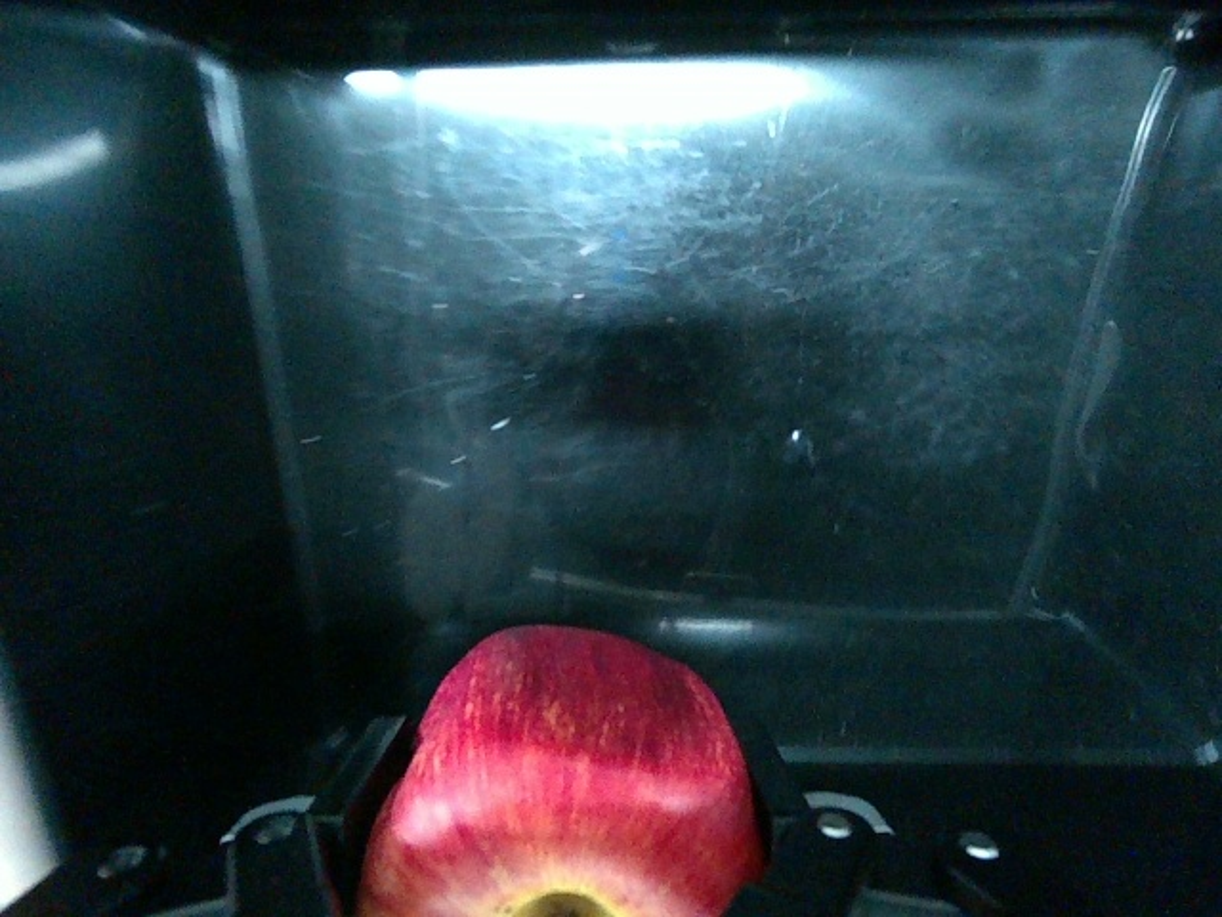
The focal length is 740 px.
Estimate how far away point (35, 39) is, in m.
0.14
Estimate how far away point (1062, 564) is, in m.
0.22
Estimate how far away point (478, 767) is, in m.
0.11
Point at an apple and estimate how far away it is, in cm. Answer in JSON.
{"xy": [575, 784], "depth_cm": 11.0}
